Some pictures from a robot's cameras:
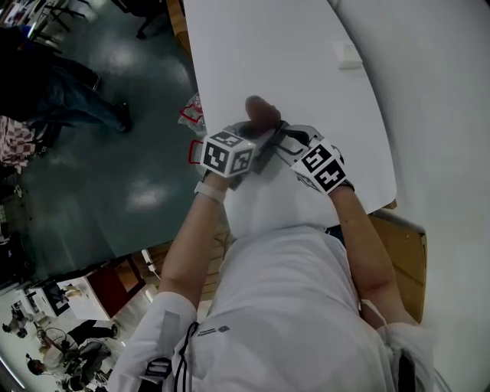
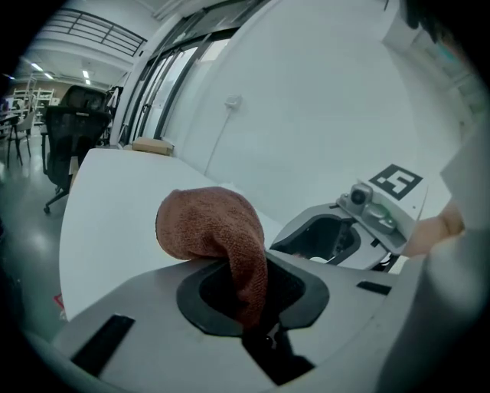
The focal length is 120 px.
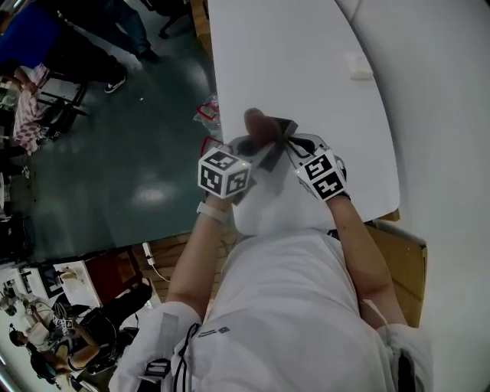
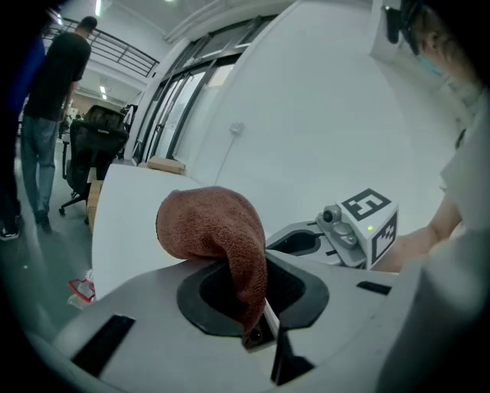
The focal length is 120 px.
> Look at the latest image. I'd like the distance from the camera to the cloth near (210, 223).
0.082 m.
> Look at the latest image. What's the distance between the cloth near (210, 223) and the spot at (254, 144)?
0.735 m.
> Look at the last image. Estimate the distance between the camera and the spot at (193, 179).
0.929 m.
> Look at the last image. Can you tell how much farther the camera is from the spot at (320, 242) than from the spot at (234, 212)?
0.044 m.
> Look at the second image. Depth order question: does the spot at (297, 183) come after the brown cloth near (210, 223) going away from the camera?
Yep.
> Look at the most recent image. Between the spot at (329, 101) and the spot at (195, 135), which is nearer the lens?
The spot at (329, 101).
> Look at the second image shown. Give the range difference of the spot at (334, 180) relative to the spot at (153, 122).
-0.889 m.
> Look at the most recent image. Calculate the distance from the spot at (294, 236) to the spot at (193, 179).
0.934 m.
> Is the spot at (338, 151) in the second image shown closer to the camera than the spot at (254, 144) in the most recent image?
Yep.
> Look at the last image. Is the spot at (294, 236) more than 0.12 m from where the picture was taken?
Yep.
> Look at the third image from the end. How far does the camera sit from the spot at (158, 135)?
1.292 m.
